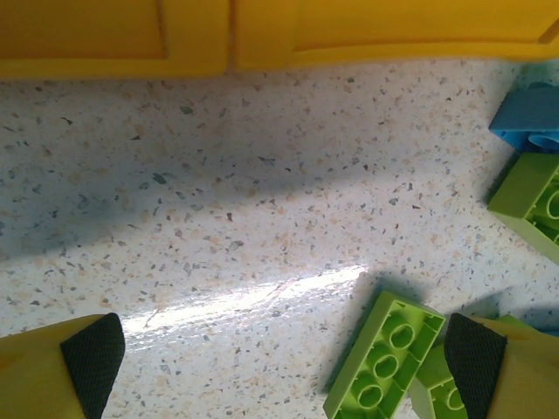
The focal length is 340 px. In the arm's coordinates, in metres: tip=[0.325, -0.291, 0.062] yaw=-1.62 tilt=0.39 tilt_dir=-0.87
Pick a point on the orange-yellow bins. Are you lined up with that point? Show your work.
Orange-yellow bins: pixel (262, 35)
Going straight down, the gripper lands at: (250, 268)
Offset right in the image ≈ -0.003 m
Offset up in the image ≈ 0.078 m
Image right, in the arm's axes = (cos(yaw), sin(yaw)) = (cos(-1.62), sin(-1.62)) = (-0.049, -0.999)
Image up, in the arm's axes = (-sin(yaw), cos(yaw)) = (0.999, -0.049)
Move = offset right × image right + offset up × image up = -0.003 × (-0.049, -0.999) + 0.078 × (0.999, -0.049) = (0.078, -0.001) m
New position = tip + move = (0.325, -0.291) + (0.078, -0.001) = (0.403, -0.292) m
Length of the move = √(0.078² + (-0.001)²) = 0.078 m
Lined up (within 0.02 m)? 0.078 ≥ 0.02, so no
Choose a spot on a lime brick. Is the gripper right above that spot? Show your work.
Lime brick: pixel (384, 360)
Going straight down, the gripper lands at: (250, 268)
Offset right in the image ≈ 0.061 m
Offset up in the image ≈ -0.050 m
Image right, in the arm's axes = (cos(yaw), sin(yaw)) = (cos(-1.62), sin(-1.62)) = (-0.049, -0.999)
Image up, in the arm's axes = (-sin(yaw), cos(yaw)) = (0.999, -0.049)
Move = offset right × image right + offset up × image up = 0.061 × (-0.049, -0.999) + (-0.050) × (0.999, -0.049) = (-0.053, -0.058) m
New position = tip + move = (0.325, -0.291) + (-0.053, -0.058) = (0.272, -0.349) m
Length of the move = √((-0.053)² + (-0.058)²) = 0.079 m
Lined up (within 0.02 m)? 0.079 ≥ 0.02, so no
